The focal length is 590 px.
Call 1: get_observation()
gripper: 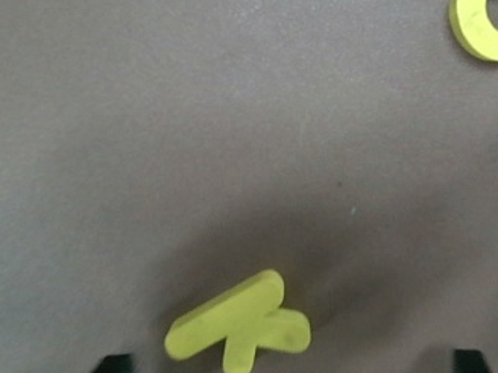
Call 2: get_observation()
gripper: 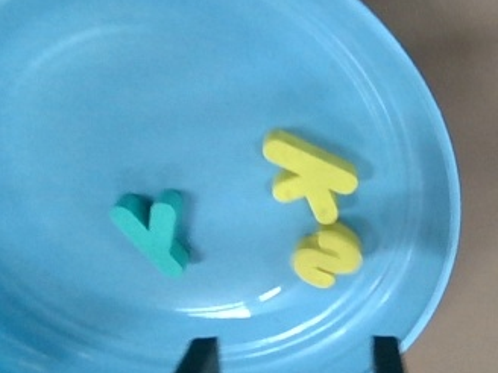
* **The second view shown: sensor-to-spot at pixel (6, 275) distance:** 24 centimetres.
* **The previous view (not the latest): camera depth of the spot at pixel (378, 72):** 15 centimetres.
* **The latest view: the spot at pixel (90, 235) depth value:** 22 centimetres.
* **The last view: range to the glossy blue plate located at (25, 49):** 19 centimetres.
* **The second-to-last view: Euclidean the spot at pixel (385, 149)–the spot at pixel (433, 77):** 2 centimetres.
